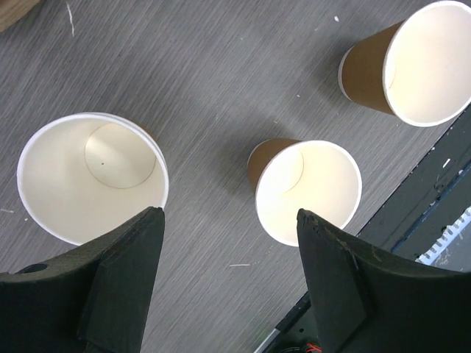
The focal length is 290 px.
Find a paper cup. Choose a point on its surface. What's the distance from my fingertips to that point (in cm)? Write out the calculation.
Where the fingertips would meet: at (229, 213), depth: about 14.9 cm
Paper cup: at (92, 169), depth: about 25.6 cm
Ahead = object depth - fingertip depth = 25.6 - 14.9 = 10.7 cm
Right of the fingertips: about -12.5 cm
Down from the fingertips: about -2.6 cm
Distance = sqrt(ahead^2 + right^2 + down^2) = sqrt(10.7^2 + (-12.5)^2 + (-2.6)^2) = 16.7 cm
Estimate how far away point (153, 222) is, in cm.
12.8
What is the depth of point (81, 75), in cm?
25.3
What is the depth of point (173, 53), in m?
0.261
